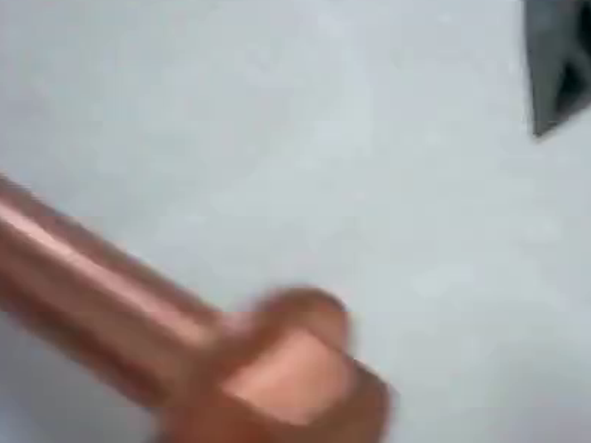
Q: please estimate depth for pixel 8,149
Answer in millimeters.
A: 144 millimeters
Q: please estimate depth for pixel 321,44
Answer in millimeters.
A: 123 millimeters
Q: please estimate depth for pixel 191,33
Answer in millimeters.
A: 126 millimeters
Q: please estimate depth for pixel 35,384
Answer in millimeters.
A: 163 millimeters
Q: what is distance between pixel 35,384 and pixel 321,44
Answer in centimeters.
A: 10.7 centimeters
